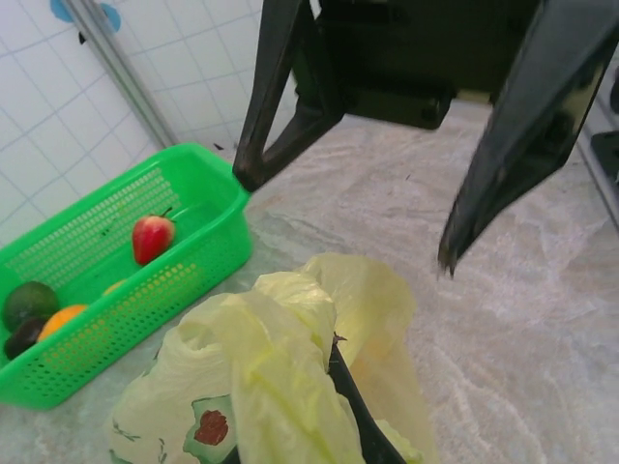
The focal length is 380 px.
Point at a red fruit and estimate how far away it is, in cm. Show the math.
Position in the image: (153, 231)
Edge pixels: (133, 244), (174, 231)
Span in the image = sqrt((174 - 133)^2 + (244 - 231)^2) = 43 px
Actual span ≈ 5.9 cm
Depth = focal length * actual span / span in the image = 380 * 5.9 / 43 = 52.1 cm
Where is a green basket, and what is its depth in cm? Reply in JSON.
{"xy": [78, 253], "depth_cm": 55.7}
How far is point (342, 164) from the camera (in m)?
0.578
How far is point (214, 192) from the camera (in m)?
0.560
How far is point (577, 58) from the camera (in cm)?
9.8
